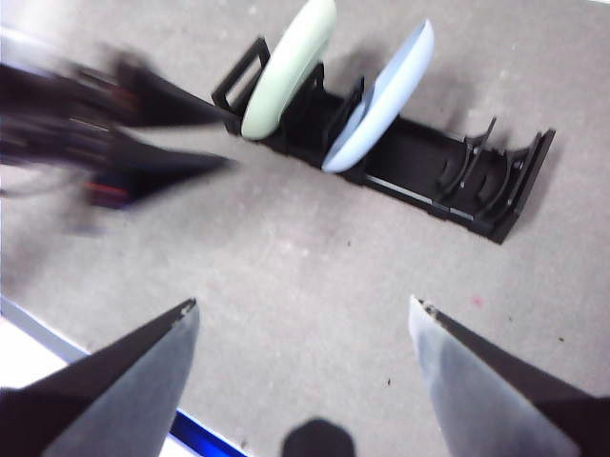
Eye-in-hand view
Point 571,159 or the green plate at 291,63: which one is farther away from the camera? point 571,159
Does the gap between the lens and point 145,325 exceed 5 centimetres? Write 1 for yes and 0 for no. 1
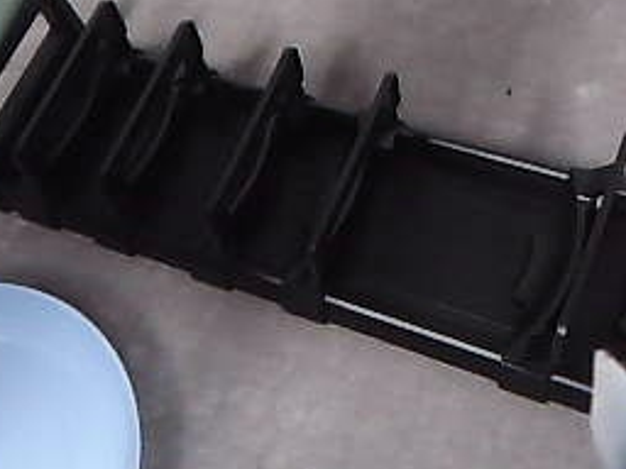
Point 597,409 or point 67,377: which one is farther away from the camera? point 67,377
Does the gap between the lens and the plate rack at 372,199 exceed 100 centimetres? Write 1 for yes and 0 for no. 0
